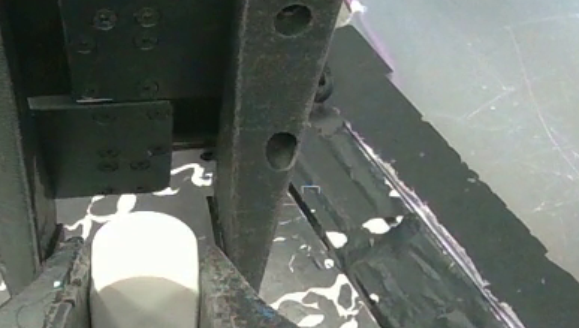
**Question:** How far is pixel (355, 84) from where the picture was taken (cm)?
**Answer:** Approximately 53.1cm.

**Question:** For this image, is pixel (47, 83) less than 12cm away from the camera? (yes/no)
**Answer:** No

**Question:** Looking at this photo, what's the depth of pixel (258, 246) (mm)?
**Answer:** Pixel (258, 246) sits about 164mm away.

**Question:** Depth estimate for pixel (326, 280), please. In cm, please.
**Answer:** It's roughly 42.3cm from the lens.

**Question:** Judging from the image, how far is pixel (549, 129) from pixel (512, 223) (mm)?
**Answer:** 96mm

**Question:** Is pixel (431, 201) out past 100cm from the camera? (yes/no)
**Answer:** No

